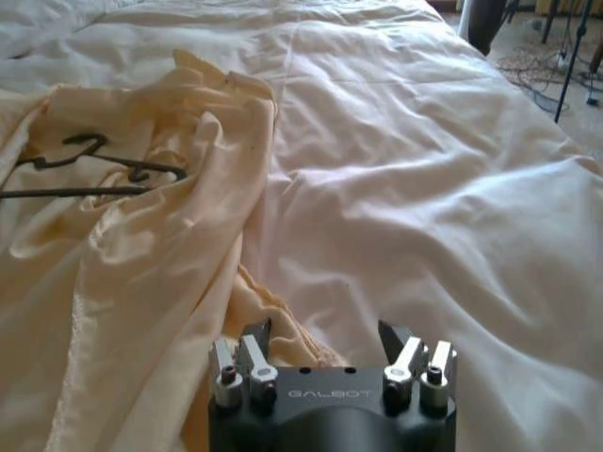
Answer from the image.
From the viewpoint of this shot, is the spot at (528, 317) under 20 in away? yes
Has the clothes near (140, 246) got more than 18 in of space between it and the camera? no
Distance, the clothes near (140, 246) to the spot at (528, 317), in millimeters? 311 mm
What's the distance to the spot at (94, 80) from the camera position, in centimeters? 58.1 cm
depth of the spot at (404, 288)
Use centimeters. 24.0 cm
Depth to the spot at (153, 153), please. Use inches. 15.8 in
